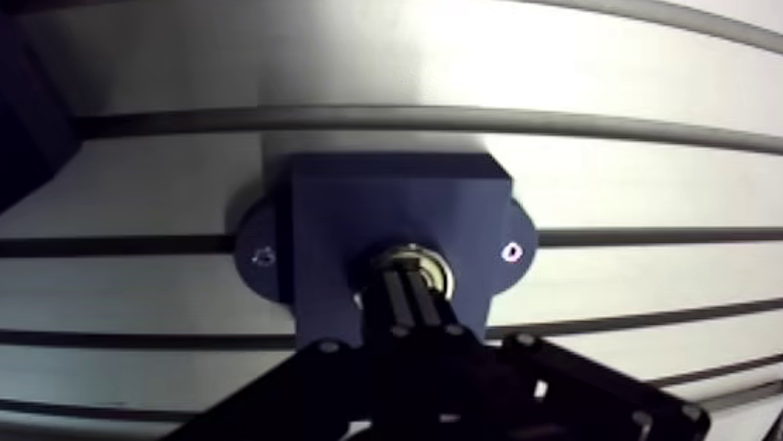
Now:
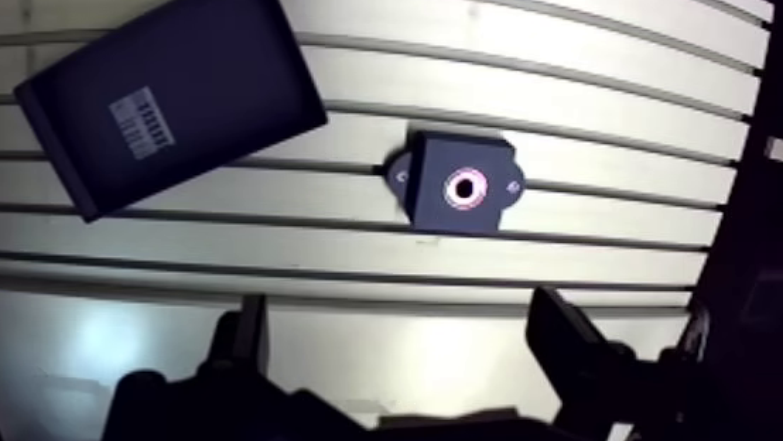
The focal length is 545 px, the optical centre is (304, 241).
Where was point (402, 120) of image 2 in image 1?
[254, 138]
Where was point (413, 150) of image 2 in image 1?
[276, 203]
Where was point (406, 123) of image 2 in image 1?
[261, 143]
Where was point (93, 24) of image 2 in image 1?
out of view
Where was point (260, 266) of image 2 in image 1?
[68, 403]
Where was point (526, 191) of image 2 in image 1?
[540, 253]
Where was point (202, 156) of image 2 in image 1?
out of view
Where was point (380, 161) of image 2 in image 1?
[222, 227]
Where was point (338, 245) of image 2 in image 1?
[179, 373]
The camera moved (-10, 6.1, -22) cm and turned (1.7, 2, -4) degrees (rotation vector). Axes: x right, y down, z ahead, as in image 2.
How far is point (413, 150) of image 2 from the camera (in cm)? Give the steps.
Match in image 1: (276, 203)
Lens distortion: small
With the camera's turn undone = (276, 203) rotated by (-1.7, -2, 4) degrees = (259, 217)
Parallax in x = 259 − 413 = -154 px
Pixels from centre = 259 − 304 = -45 px
Depth = (focal length × move right − pixels from centre × move ahead) / parallax = (545 × (-10) − (-45) × (-22)) / (-154) = (-5450 − 990) / (-154) = -6440 / (-154) = 41.8 cm
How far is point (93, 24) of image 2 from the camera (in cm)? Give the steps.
Match in image 1: out of view, so can't triangulate
Depth ≈ 36.6 cm
